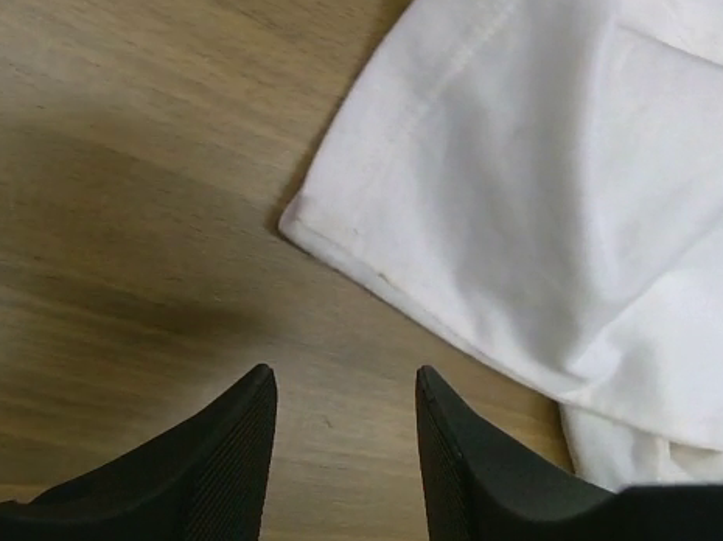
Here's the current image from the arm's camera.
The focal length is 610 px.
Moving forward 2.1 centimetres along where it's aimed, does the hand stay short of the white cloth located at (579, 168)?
Yes.
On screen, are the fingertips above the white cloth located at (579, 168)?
No.
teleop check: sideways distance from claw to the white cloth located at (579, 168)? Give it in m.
0.064 metres to the right.
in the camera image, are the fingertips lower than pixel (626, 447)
No.
